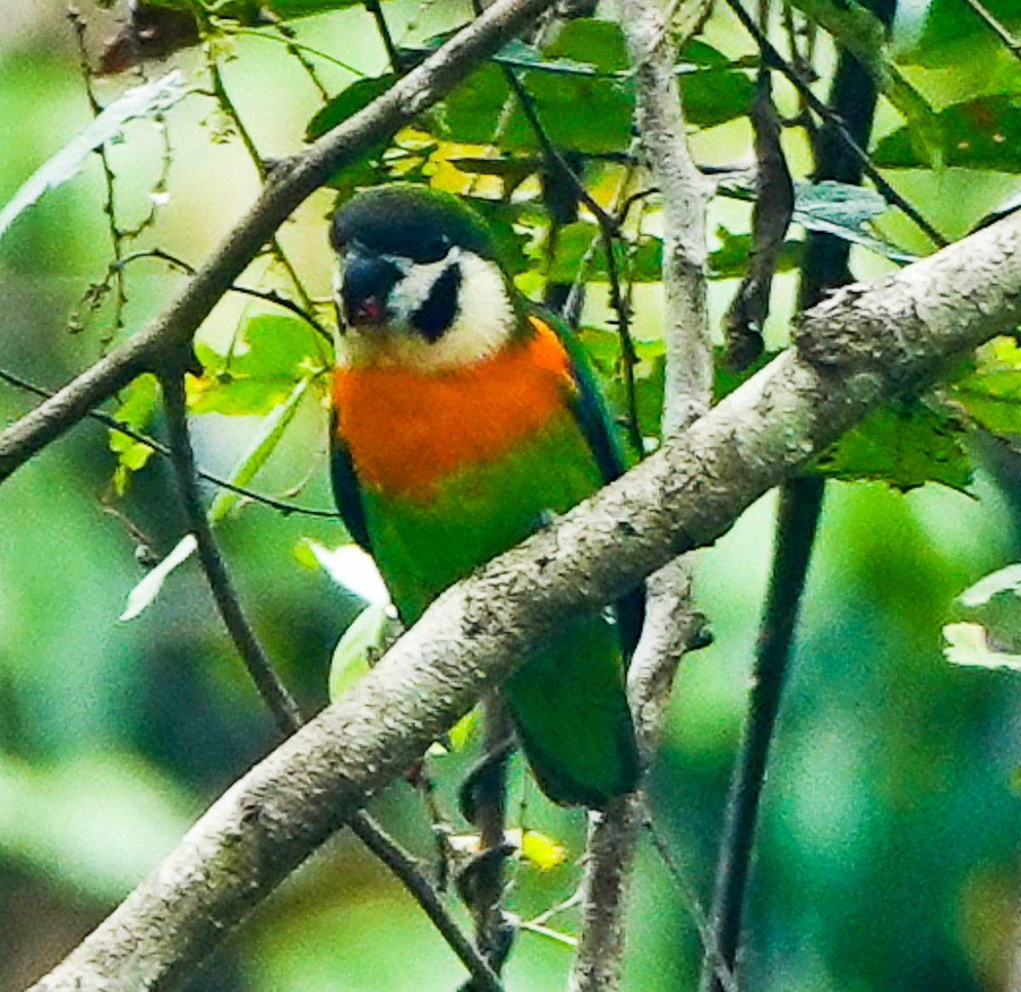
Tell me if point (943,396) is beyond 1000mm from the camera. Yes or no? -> no
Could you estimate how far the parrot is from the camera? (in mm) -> By my estimate, the parrot is 766mm from the camera.
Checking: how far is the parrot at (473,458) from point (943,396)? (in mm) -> Taking depth into account, the parrot at (473,458) and point (943,396) are 128mm apart.
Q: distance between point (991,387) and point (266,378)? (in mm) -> In the real scene, point (991,387) and point (266,378) are separated by 186mm, point to point.
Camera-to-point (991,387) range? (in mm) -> Point (991,387) lies at roughly 701mm from the camera.
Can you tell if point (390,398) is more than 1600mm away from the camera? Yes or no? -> no
